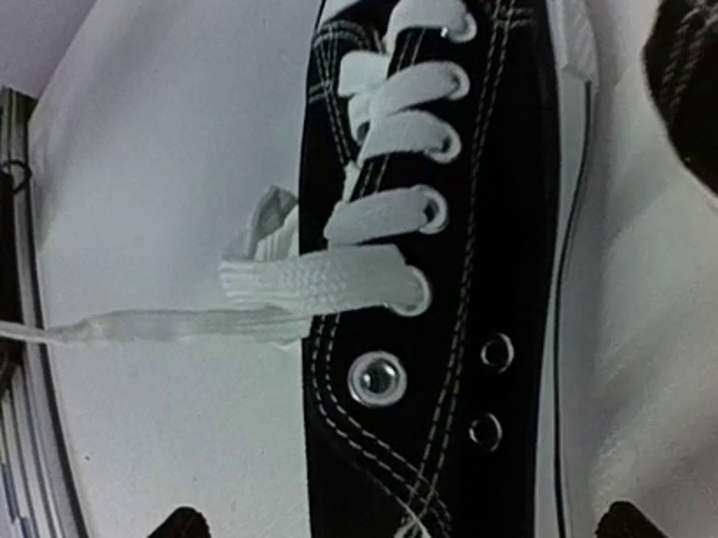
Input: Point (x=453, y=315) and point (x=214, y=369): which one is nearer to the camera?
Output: Point (x=453, y=315).
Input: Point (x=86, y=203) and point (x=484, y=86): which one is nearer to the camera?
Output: Point (x=484, y=86).
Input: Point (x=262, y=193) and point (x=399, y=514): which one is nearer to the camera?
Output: Point (x=399, y=514).
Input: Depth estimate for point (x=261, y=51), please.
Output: 0.26 meters.
